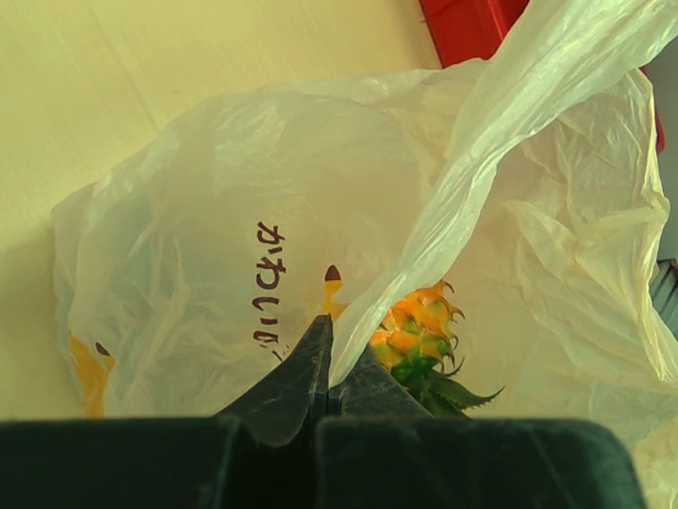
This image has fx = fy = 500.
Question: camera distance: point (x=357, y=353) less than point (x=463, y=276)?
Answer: Yes.

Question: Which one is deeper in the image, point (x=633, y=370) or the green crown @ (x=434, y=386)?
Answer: The green crown @ (x=434, y=386).

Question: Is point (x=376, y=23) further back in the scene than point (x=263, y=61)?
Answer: Yes.

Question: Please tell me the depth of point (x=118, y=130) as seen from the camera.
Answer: ~0.291 metres.

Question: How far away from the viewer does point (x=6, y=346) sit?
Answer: ~0.245 metres.

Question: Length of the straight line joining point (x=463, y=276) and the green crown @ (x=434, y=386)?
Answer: ~0.065 metres.

